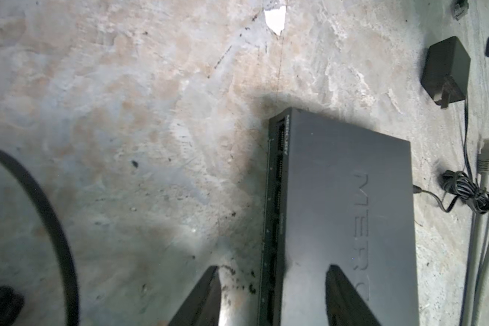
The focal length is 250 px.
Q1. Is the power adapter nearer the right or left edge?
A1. Right

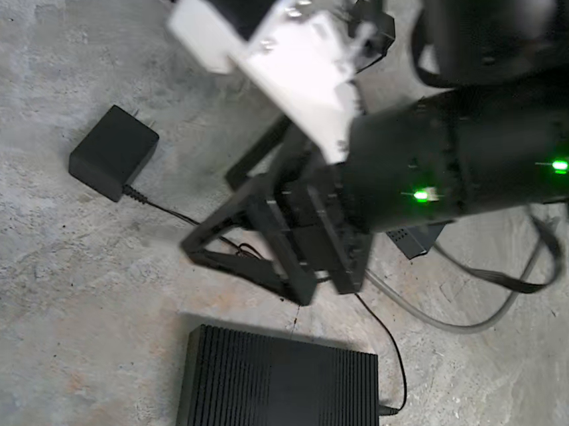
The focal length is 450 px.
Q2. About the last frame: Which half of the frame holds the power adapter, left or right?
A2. Left

